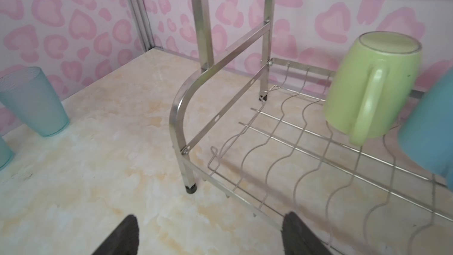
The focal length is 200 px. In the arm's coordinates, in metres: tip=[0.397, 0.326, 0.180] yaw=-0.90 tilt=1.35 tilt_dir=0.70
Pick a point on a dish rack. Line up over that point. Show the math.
Dish rack: pixel (398, 203)
Where the gripper would land: below the image
Gap right in the image ≈ 0.220 m
Gap up in the image ≈ 0.079 m
Image right, in the arm's axes = (cos(yaw), sin(yaw)) = (cos(-0.90), sin(-0.90)) = (0.622, -0.783)
Image up, in the arm's axes = (-sin(yaw), cos(yaw)) = (0.783, 0.622)
Move = gap right × image right + gap up × image up = 0.220 × (0.622, -0.783) + 0.079 × (0.783, 0.622) = (0.199, -0.123) m
Goal = tip + move = (0.397, 0.326) + (0.199, -0.123) = (0.596, 0.203) m
Length of the move = √(0.199² + (-0.123)²) = 0.234 m
Lined up already (within 0.02 m)? 0.234 ≥ 0.02, so no
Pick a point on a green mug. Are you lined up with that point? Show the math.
Green mug: pixel (374, 78)
Where the gripper would land: below the image
Gap right in the image ≈ 0.174 m
Gap up in the image ≈ 0.139 m
Image right, in the arm's axes = (cos(yaw), sin(yaw)) = (cos(-0.90), sin(-0.90)) = (0.622, -0.783)
Image up, in the arm's axes = (-sin(yaw), cos(yaw)) = (0.783, 0.622)
Move = gap right × image right + gap up × image up = 0.174 × (0.622, -0.783) + 0.139 × (0.783, 0.622) = (0.217, -0.050) m
Goal = tip + move = (0.397, 0.326) + (0.217, -0.050) = (0.614, 0.276) m
Length of the move = √(0.217² + (-0.050)²) = 0.223 m
Lined up (within 0.02 m)? 0.223 ≥ 0.02, so no
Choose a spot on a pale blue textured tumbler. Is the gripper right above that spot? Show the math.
Pale blue textured tumbler: pixel (23, 90)
Where the gripper would land: below the image
Gap right in the image ≈ -0.318 m
Gap up in the image ≈ 0.246 m
Image right, in the arm's axes = (cos(yaw), sin(yaw)) = (cos(-0.90), sin(-0.90)) = (0.622, -0.783)
Image up, in the arm's axes = (-sin(yaw), cos(yaw)) = (0.783, 0.622)
Move = gap right × image right + gap up × image up = -0.318 × (0.622, -0.783) + 0.246 × (0.783, 0.622) = (-0.005, 0.402) m
Goal = tip + move = (0.397, 0.326) + (-0.005, 0.402) = (0.392, 0.728) m
Length of the move = √((-0.005)² + 0.402²) = 0.402 m
Lined up (within 0.02 m)? 0.402 ≥ 0.02, so no
